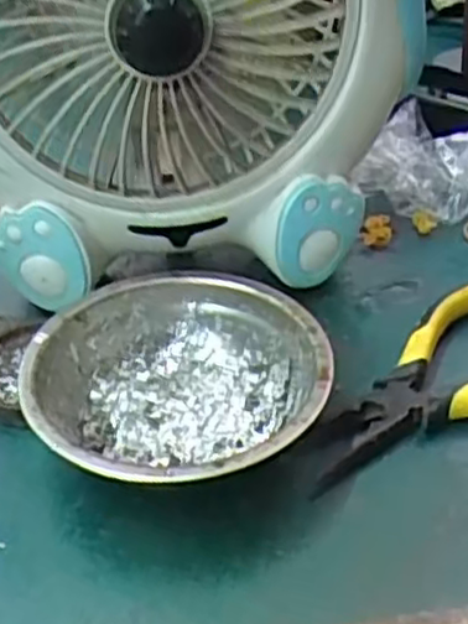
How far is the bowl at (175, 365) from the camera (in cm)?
36.5
